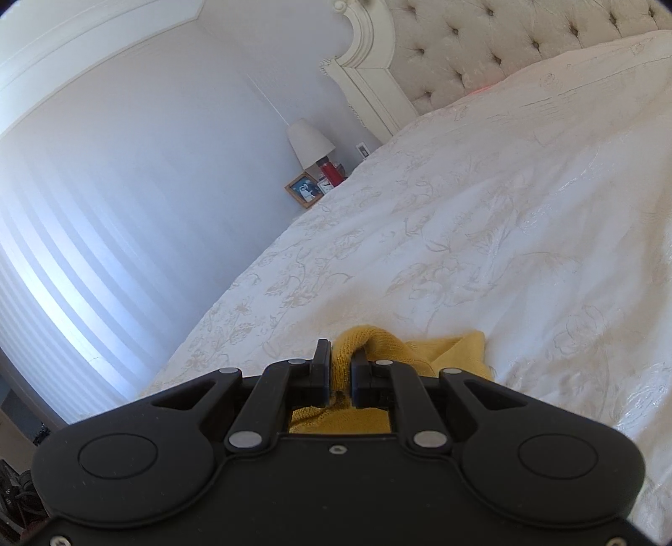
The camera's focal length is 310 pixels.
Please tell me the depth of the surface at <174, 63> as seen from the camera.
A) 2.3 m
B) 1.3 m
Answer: B)
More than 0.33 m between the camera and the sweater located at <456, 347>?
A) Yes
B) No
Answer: B)
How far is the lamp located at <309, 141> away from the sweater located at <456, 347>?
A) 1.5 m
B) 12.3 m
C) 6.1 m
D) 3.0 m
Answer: A)
